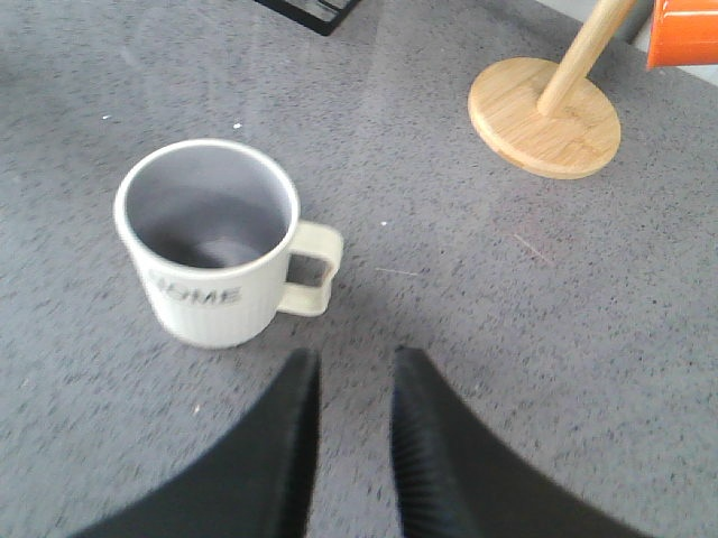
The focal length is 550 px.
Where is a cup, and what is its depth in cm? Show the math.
Pixel: (210, 229)
Edges: (187, 142), (269, 322)
Apparent size = √((269 - 187)² + (322 - 142)²) = 198 px
True size ≈ 11.5 cm
Depth = focal length × true size / apparent size = 550 × 11.5 / 198 = 31.9 cm
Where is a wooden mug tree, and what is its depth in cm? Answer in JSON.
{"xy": [536, 111], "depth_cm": 48.1}
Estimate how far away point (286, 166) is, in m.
0.416
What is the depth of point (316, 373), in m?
0.118
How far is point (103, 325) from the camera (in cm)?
32.8
